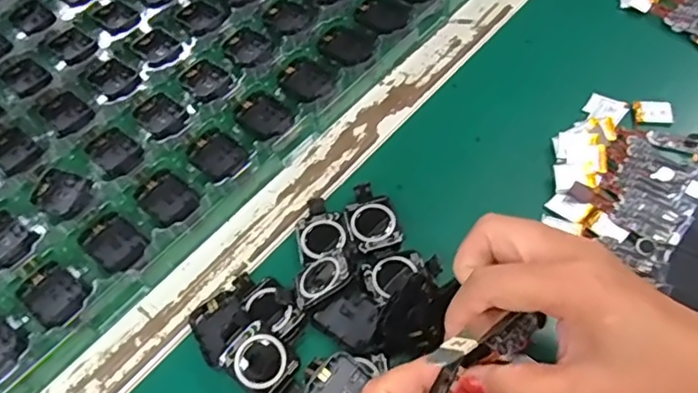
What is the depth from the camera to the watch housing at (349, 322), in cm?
33.5
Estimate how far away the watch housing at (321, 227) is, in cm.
37.4
